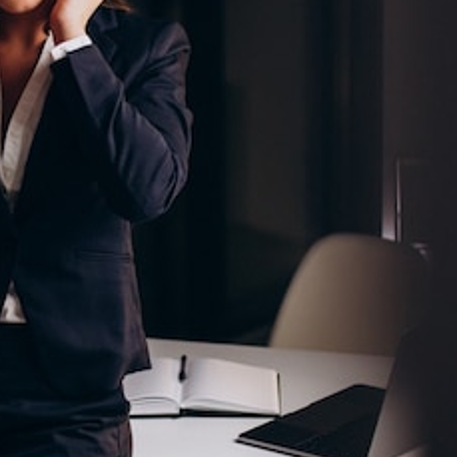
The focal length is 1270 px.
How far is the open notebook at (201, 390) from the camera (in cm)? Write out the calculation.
Opposite edges: (123, 387), (279, 386)
Actual size ≈ 26.3 cm
Size in the image = √((279 - 123)² + (387 - 386)²) = 156 px
Depth = focal length · actual size / size in the image = 1270 · 26.3 / 156 = 214.1 cm
